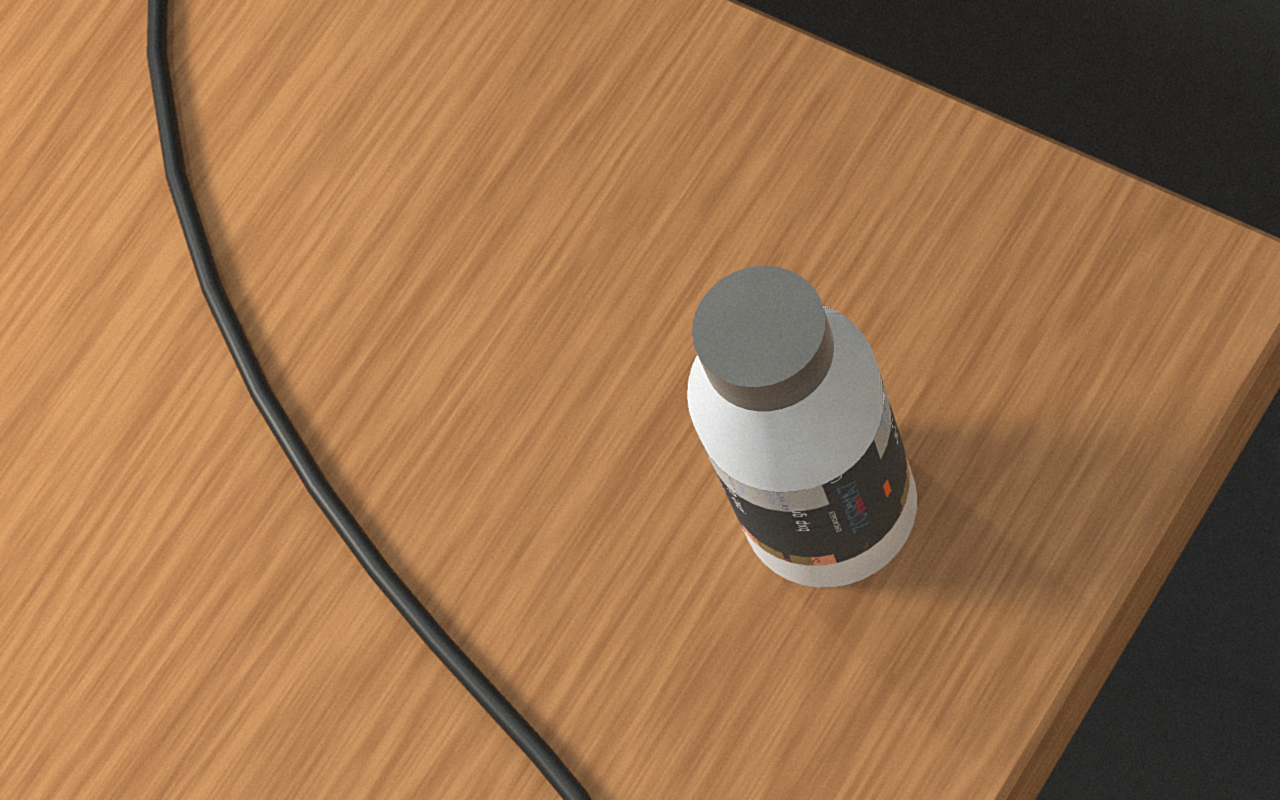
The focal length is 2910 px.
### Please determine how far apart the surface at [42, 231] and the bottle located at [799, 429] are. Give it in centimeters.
27.0 centimetres.

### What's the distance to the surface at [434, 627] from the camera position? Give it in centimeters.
73.9 centimetres.

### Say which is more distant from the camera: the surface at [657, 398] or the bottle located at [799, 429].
The surface at [657, 398].

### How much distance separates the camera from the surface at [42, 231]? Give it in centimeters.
82.2 centimetres.

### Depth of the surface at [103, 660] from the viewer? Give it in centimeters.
76.1 centimetres.

